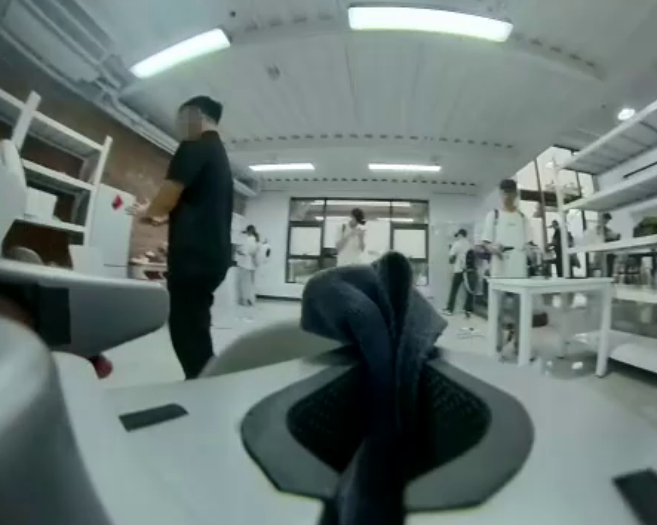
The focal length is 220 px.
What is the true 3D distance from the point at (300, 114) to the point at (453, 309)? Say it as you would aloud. Four hundred twenty-six centimetres.
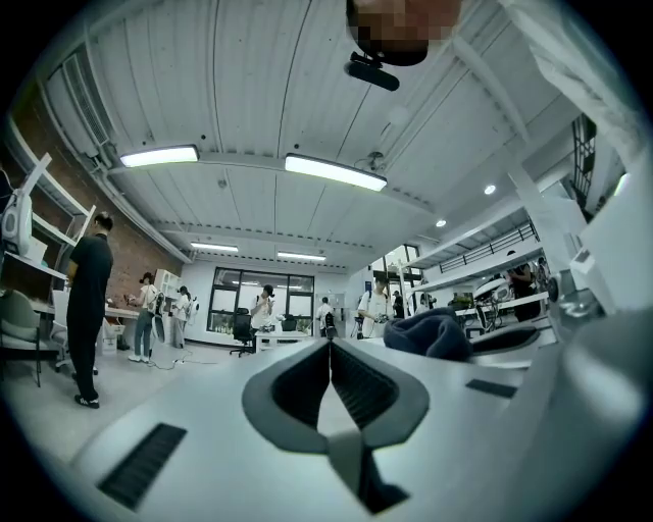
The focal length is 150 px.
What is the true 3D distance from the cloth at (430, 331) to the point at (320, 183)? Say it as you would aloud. Two hundred thirty centimetres.
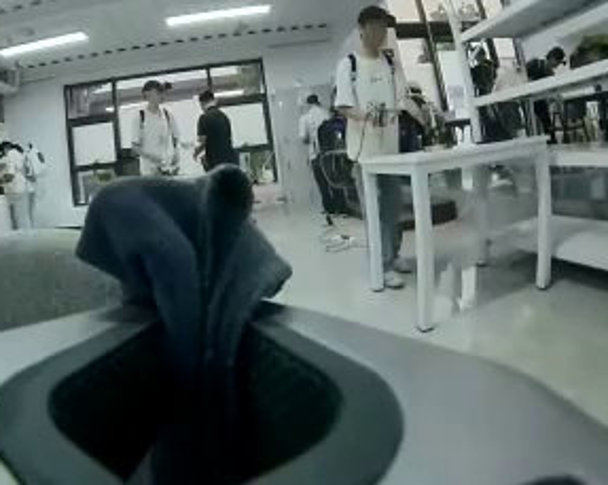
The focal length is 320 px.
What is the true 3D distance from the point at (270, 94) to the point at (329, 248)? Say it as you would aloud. Two hundred seventy-eight centimetres.
